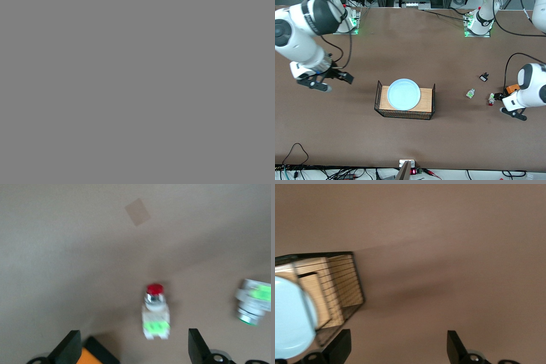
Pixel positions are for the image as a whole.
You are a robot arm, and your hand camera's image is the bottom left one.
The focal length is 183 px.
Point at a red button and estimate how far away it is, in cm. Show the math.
Pixel: (156, 312)
Edges: (141, 312), (169, 311)
Apparent size = √((169 - 141)² + (312 - 311)²) = 28 px
Physical size ≈ 3.9 cm
Distance from the camera = focal length · physical size / apparent size = 183 · 3.9 / 28 = 25.5 cm
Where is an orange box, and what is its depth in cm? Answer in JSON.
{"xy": [89, 363], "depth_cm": 25.5}
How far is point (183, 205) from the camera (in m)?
0.236
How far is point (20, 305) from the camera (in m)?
0.279
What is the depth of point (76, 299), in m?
0.276
